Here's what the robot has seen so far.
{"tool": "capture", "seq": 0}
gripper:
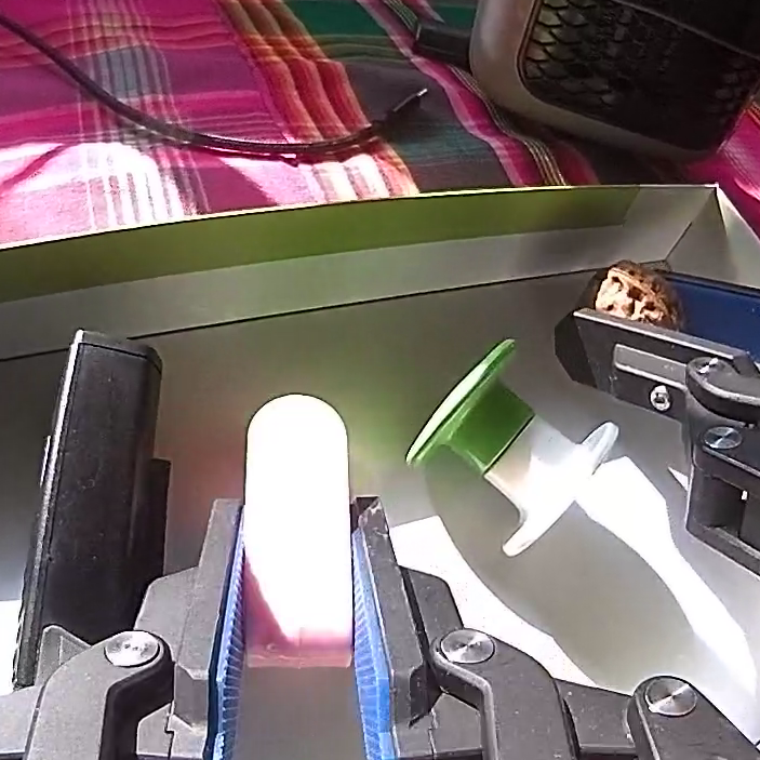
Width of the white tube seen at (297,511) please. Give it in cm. 1.8
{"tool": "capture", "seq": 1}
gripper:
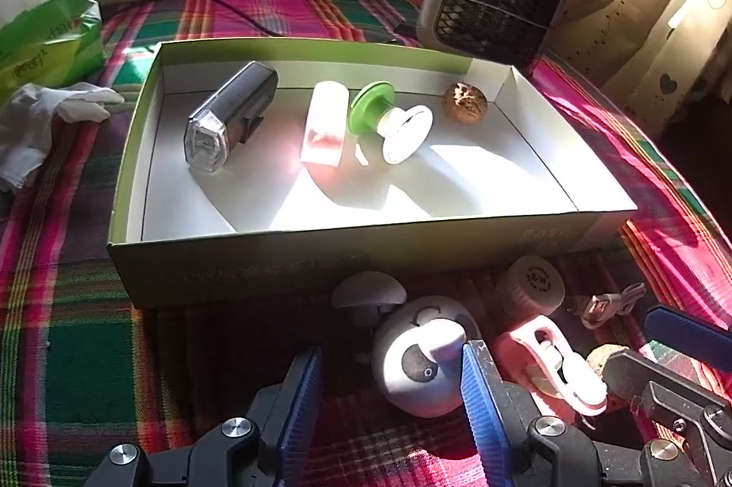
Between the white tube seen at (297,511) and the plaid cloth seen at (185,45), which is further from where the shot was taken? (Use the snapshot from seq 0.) plaid cloth
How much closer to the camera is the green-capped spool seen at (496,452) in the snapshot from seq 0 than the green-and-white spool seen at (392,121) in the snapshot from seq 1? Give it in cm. 6.0
